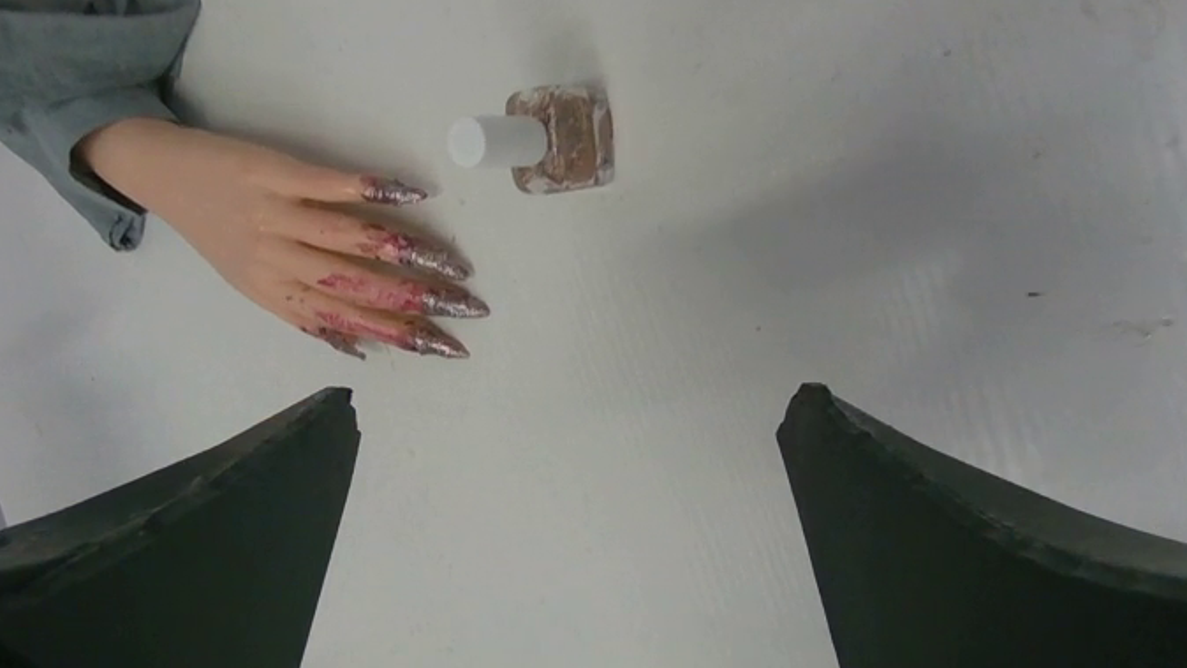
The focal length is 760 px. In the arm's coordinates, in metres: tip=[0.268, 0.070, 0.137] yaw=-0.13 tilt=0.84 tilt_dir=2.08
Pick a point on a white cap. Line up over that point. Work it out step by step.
White cap: pixel (492, 140)
Going straight down, the gripper lands at: (788, 288)
Error right in the image ≈ -0.071 m
Error up in the image ≈ 0.048 m
Image right, in the arm's axes = (cos(yaw), sin(yaw)) = (cos(-0.13), sin(-0.13)) = (0.992, -0.130)
Image up, in the arm's axes = (-sin(yaw), cos(yaw)) = (0.130, 0.992)
Move = error right × image right + error up × image up = -0.071 × (0.992, -0.130) + 0.048 × (0.130, 0.992) = (-0.064, 0.057) m
Goal = tip + move = (0.268, 0.070) + (-0.064, 0.057) = (0.204, 0.127) m
Distance to move = √((-0.064)² + 0.057²) = 0.086 m
Lined up to begin with (within 0.02 m)? 0.086 ≥ 0.02, so no
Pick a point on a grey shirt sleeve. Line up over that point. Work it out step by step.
Grey shirt sleeve: pixel (36, 13)
Going straight down, the gripper lands at: (788, 288)
Error right in the image ≈ -0.332 m
Error up in the image ≈ 0.104 m
Image right, in the arm's axes = (cos(yaw), sin(yaw)) = (cos(-0.13), sin(-0.13)) = (0.992, -0.130)
Image up, in the arm's axes = (-sin(yaw), cos(yaw)) = (0.130, 0.992)
Move = error right × image right + error up × image up = -0.332 × (0.992, -0.130) + 0.104 × (0.130, 0.992) = (-0.316, 0.146) m
Goal = tip + move = (0.268, 0.070) + (-0.316, 0.146) = (-0.048, 0.216) m
Distance to move = √((-0.316)² + 0.146²) = 0.348 m
Lined up to begin with (within 0.02 m)? 0.348 ≥ 0.02, so no
